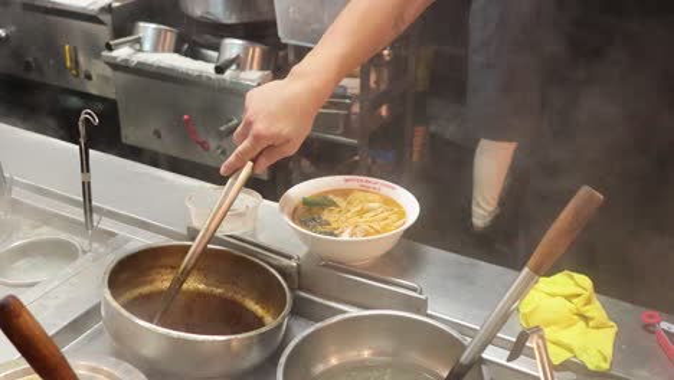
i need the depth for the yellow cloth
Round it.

about 5 feet

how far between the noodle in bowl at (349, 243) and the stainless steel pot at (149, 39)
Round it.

about 6 feet

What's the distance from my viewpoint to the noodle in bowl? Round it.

about 5 feet

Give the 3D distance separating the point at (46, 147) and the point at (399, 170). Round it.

about 5 feet

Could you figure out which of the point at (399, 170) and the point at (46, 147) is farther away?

the point at (399, 170)

